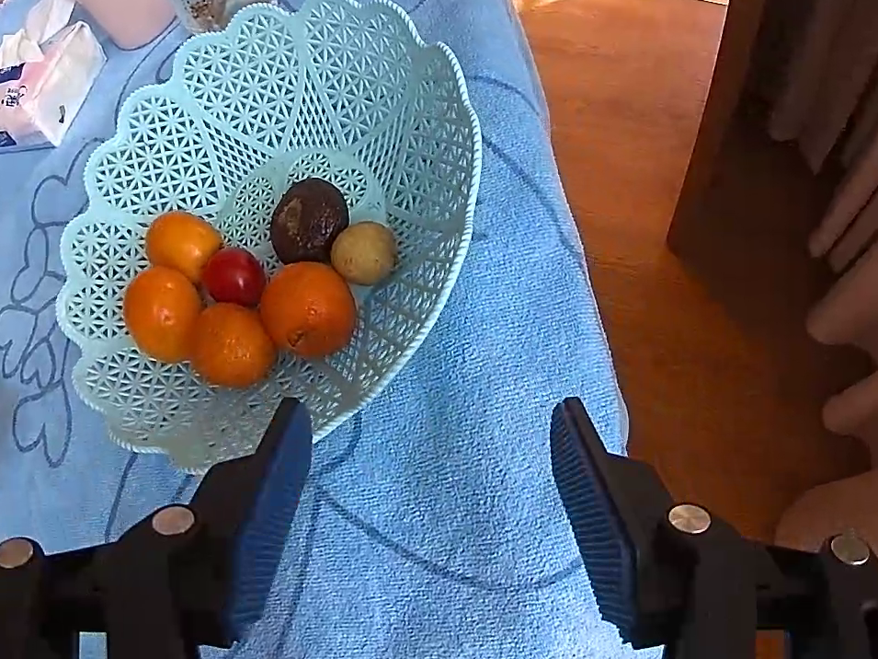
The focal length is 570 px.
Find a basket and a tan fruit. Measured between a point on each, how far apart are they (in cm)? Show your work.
Basket: pixel (323, 82), depth ≈ 26.2 cm
Tan fruit: pixel (364, 254), depth ≈ 21.6 cm
Gap in the image plane ≈ 8.9 cm
Depth gap = 26.2 - 21.6 = 4.6 cm
Total distance = √(gap in the image plane² + depth gap²) = √(8.9² + 4.6²) = 10.0 cm
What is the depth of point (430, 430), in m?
0.200
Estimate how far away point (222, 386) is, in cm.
21.6
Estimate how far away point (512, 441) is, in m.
0.182
